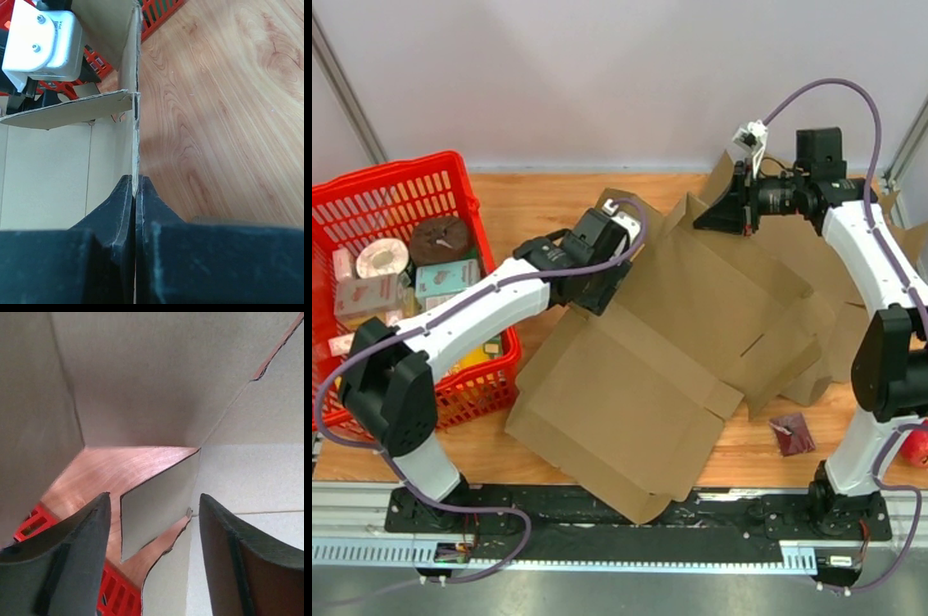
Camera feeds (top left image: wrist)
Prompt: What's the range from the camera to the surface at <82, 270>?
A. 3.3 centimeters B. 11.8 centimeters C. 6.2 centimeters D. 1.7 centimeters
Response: A. 3.3 centimeters

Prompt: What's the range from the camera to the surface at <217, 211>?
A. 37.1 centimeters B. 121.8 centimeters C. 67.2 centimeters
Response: A. 37.1 centimeters

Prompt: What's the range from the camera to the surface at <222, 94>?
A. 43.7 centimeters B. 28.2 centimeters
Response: A. 43.7 centimeters

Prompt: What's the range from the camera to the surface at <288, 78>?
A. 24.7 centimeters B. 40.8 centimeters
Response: B. 40.8 centimeters

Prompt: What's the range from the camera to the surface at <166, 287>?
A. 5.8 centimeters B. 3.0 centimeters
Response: B. 3.0 centimeters

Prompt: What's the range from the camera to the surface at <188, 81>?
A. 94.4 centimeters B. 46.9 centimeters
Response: B. 46.9 centimeters

